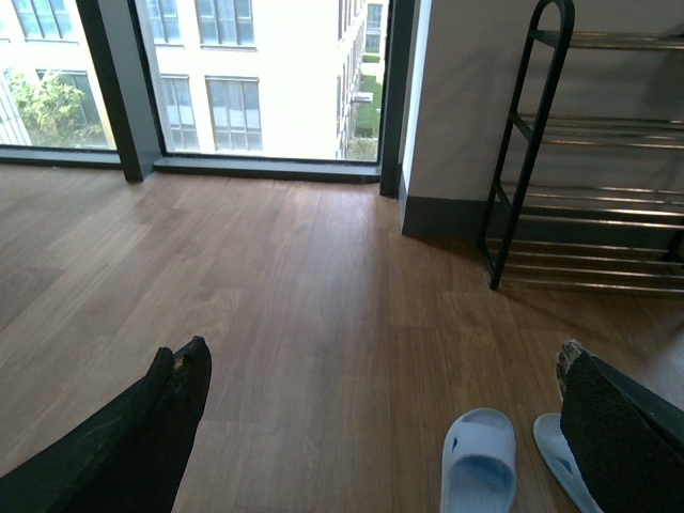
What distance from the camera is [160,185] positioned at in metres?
1.41

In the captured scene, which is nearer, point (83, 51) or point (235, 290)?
point (235, 290)

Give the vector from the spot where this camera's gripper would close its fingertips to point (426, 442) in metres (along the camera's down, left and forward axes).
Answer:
(0.249, -0.118, 0.533)

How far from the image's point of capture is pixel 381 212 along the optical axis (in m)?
1.26

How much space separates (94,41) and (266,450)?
129.3 cm

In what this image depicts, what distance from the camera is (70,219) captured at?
1.21m

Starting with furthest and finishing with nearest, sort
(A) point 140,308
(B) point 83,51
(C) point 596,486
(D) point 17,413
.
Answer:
(B) point 83,51
(A) point 140,308
(D) point 17,413
(C) point 596,486

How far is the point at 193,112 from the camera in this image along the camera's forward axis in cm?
159.2

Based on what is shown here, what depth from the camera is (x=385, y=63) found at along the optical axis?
1.35 meters

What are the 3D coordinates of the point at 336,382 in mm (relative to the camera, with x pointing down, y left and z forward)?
(204, 10, 726)

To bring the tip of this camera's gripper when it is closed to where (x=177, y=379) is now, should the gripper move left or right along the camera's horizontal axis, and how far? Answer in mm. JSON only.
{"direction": "left", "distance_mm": 41}

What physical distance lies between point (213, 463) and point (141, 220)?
0.82 m

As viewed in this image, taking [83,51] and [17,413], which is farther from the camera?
[83,51]

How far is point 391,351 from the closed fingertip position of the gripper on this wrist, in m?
0.70

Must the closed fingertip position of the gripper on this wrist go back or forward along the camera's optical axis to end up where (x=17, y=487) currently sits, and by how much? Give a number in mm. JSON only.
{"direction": "back", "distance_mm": 45}

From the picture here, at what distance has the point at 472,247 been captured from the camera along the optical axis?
1.08 meters

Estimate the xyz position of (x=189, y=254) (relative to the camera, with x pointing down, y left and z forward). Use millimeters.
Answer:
(-18, 376, 1053)

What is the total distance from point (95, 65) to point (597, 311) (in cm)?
153.0

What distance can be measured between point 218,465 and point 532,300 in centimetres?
68.8

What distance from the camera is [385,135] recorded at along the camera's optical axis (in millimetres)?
1275

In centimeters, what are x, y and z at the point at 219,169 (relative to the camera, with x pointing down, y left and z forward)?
(-32.4, 42.7, 148.8)

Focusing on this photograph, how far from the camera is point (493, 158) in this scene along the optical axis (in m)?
1.00

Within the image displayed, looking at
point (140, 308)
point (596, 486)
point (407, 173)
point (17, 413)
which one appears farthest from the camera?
point (407, 173)

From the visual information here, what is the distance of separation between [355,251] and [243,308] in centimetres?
32.5

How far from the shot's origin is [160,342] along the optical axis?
80.0 centimetres

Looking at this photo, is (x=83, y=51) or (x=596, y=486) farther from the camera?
(x=83, y=51)

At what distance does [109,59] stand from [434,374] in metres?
1.30
